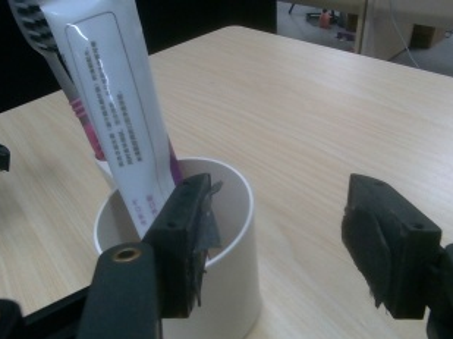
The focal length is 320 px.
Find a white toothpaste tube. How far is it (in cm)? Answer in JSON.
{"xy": [96, 28], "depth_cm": 12.1}
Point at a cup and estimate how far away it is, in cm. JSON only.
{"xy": [217, 326], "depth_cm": 16.9}
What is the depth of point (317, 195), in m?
0.281
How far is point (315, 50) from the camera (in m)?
0.521
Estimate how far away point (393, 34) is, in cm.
180.8
